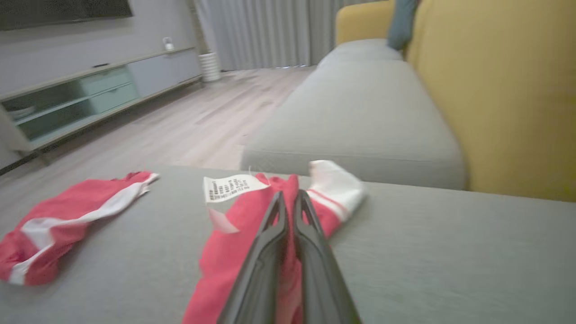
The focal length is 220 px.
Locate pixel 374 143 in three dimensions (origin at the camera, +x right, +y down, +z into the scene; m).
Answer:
(0.199, -0.084, 0.511)

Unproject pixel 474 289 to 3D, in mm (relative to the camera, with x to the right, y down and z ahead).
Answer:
(174, 103, 199)

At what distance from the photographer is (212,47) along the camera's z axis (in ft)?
11.621

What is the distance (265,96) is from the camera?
2213mm

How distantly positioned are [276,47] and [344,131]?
3.439 metres

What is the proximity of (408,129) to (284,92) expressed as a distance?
1966 millimetres

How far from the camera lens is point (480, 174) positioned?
1.483ft

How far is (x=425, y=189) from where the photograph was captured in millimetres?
344

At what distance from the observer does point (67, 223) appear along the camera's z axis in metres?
0.303

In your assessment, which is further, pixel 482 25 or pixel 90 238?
pixel 482 25

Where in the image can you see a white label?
(230,188)

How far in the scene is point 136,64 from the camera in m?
2.033

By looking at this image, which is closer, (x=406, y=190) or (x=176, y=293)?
(x=176, y=293)

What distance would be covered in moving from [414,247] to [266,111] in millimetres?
1769

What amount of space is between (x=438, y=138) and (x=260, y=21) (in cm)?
364.7

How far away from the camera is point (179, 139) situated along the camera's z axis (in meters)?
1.608

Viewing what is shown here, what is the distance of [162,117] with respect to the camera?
2.094m

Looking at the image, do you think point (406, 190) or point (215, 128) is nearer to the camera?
point (406, 190)
